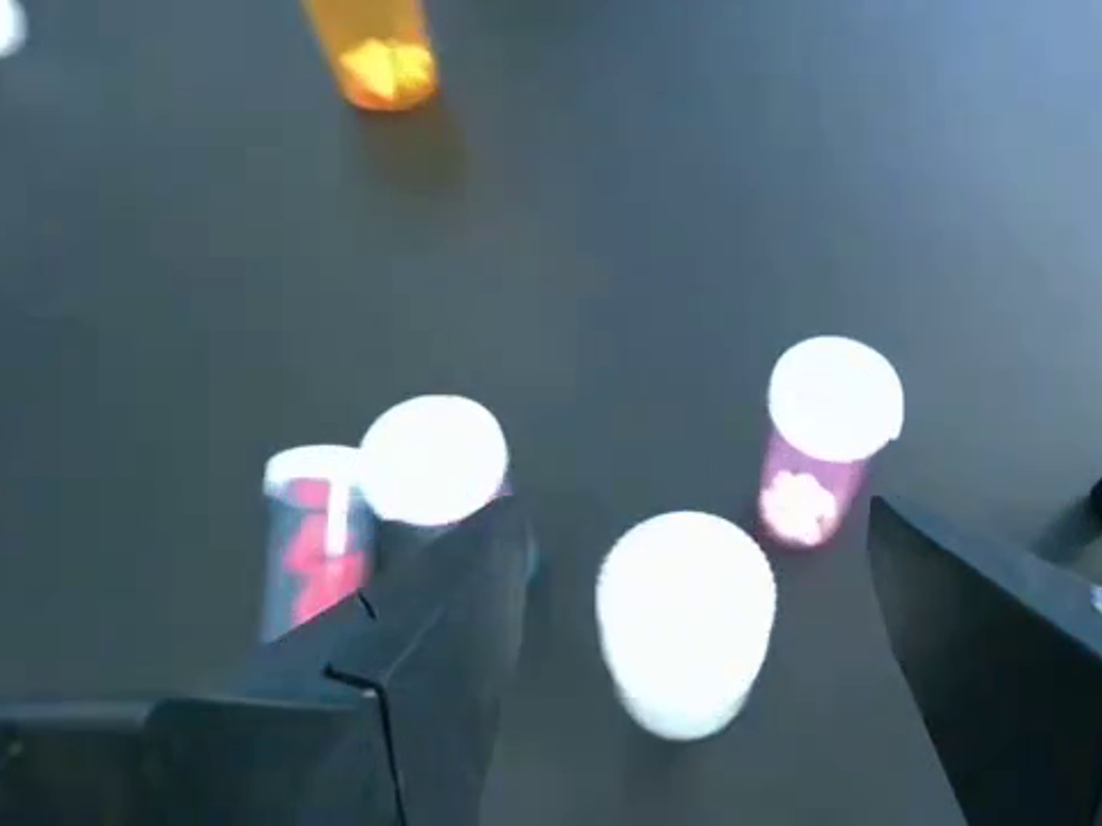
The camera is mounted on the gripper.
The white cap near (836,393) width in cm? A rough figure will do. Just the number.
3
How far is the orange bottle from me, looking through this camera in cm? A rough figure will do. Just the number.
30
